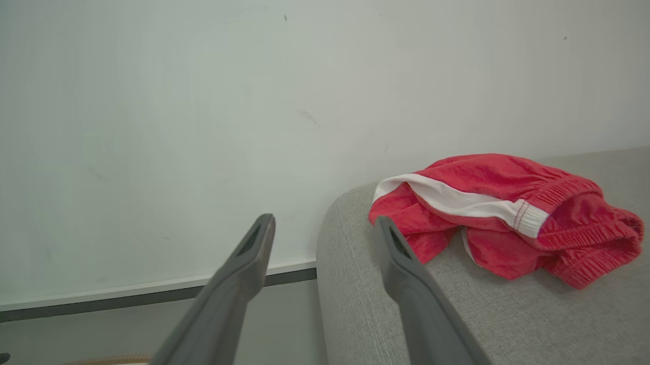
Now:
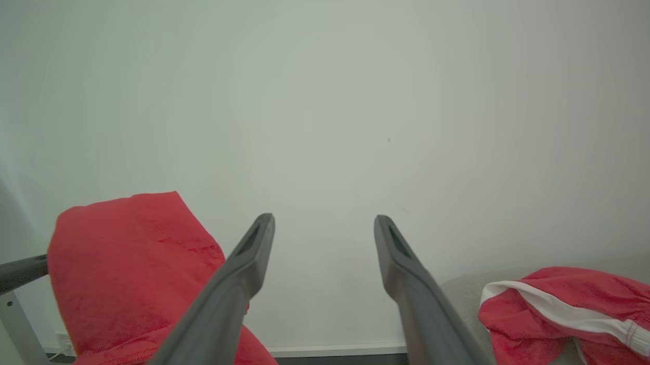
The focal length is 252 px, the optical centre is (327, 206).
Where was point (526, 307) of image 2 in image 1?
[415, 201]
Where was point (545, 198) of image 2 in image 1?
[450, 106]
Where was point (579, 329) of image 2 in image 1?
[467, 216]
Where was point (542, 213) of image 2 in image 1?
[445, 123]
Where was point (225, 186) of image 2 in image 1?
[52, 72]
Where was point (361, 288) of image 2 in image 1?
[261, 208]
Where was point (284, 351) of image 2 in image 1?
[180, 283]
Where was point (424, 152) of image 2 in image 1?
[329, 37]
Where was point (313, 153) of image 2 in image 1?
[180, 25]
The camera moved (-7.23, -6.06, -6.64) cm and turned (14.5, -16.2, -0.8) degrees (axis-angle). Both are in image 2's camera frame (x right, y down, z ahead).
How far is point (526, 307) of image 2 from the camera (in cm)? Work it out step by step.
Match in image 1: (415, 201)
Lens distortion: too large to triangulate
Depth by eye ≈ 28.7 cm
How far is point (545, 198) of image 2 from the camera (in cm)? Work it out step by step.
Match in image 1: (450, 106)
Lens distortion: too large to triangulate
Depth by eye ≈ 53.0 cm
